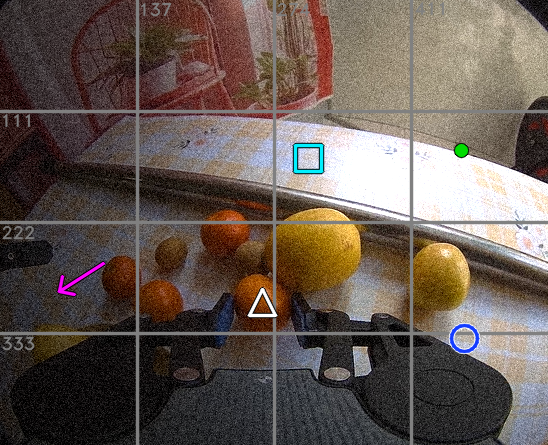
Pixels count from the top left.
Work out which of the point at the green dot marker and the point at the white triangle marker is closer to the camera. point at the white triangle marker
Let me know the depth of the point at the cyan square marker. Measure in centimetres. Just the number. 27.5
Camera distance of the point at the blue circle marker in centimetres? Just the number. 13.3
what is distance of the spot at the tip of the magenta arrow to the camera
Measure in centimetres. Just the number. 22.0
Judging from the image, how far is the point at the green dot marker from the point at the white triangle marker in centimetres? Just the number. 136.5
